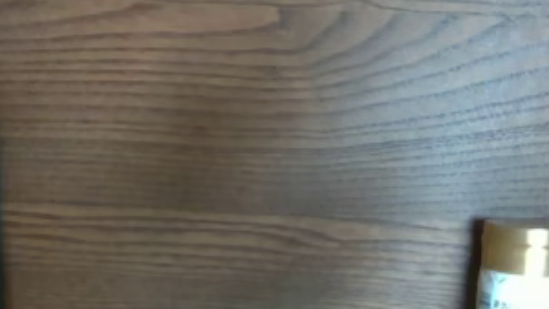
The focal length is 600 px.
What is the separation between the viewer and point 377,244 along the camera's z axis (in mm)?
355

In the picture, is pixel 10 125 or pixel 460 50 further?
pixel 10 125

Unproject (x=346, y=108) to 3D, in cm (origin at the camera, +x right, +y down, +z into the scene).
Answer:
(4.4, -2.7, 35.6)

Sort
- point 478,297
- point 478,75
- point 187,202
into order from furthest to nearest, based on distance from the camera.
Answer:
1. point 187,202
2. point 478,75
3. point 478,297

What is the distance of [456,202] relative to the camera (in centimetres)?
34.9

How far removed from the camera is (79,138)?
378 millimetres

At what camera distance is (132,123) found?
373 mm

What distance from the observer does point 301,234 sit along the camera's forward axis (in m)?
0.361

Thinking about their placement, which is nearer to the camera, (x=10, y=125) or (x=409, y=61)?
(x=409, y=61)

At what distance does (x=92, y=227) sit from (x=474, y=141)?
240 mm

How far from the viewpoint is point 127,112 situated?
0.374 metres

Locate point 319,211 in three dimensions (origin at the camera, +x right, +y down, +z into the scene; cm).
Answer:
(2.8, 3.5, 36.0)

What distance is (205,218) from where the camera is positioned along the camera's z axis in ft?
1.209

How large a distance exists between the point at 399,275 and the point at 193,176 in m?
0.140

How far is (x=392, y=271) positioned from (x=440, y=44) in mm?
139

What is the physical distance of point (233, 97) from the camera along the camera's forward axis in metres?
0.365

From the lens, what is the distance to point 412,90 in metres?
0.352

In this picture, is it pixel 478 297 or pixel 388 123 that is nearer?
pixel 478 297

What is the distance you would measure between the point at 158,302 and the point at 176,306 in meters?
0.012

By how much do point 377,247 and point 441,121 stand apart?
0.085 meters

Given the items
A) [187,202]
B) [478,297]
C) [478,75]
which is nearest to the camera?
[478,297]

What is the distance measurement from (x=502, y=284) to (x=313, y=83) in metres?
0.158

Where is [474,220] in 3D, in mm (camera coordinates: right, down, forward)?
(121, 40, 348)
